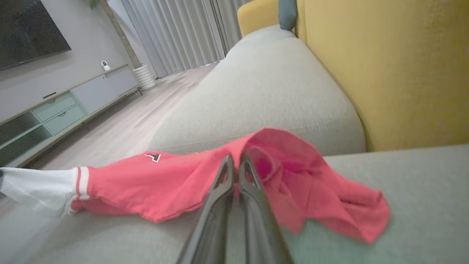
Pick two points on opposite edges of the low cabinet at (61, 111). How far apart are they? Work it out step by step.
Actual span ≈ 38.9 cm
Opposite edges: (52, 94), (71, 130)
Span in pixels = √((71 - 52)² + (130 - 94)²) = 41 px
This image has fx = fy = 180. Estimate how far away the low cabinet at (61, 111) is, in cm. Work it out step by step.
Distance from the camera = focal length · actual span / span in pixels = 180 · 38.9 / 41 = 170.8 cm
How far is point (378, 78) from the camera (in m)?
0.321
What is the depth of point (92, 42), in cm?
248.2
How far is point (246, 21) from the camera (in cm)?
222.9
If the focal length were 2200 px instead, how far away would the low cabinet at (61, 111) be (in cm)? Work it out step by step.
Distance from the camera = focal length · actual span / span in pixels = 2200 · 38.9 / 41 = 2087.3 cm
